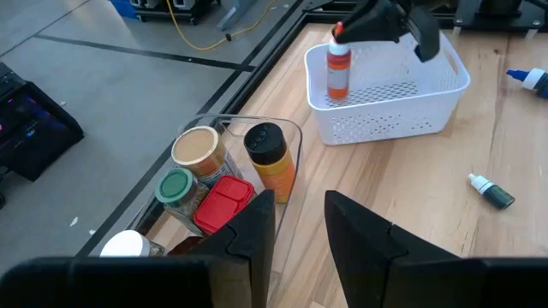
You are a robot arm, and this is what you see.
Would pushing the green-lidded jar near (181,192) to the right, as seen from the camera, move it toward the black lid near (265,145)? Yes
Does nudging the green-lidded jar near (181,192) on its left side, as the camera sees it, move it farther or closer, relative to the black lid near (265,145)? Closer
